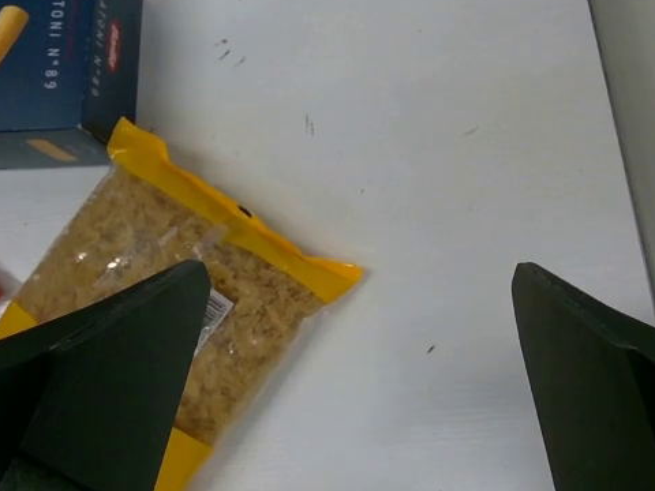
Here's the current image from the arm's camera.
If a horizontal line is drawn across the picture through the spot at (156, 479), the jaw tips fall above it.
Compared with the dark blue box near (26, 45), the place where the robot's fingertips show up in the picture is lower.
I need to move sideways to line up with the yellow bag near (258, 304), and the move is 6.7 cm left.
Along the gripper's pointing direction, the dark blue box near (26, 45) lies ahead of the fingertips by 20.0 cm.
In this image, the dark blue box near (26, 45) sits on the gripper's left.
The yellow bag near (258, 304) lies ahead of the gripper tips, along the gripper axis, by 8.0 cm.
